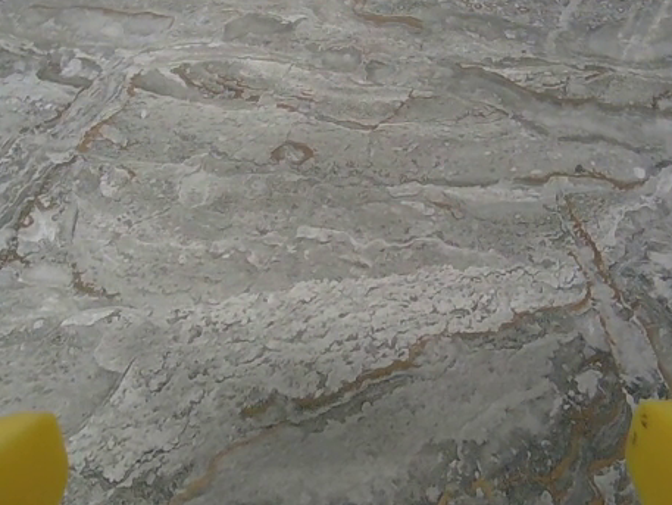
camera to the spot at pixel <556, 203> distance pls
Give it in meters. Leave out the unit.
0.194
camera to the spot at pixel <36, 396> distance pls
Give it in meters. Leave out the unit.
0.157
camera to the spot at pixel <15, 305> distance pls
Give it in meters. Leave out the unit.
0.172
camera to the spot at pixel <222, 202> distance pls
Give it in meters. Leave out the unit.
0.194
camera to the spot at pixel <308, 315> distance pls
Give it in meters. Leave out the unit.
0.171
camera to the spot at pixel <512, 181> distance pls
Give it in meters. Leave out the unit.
0.200
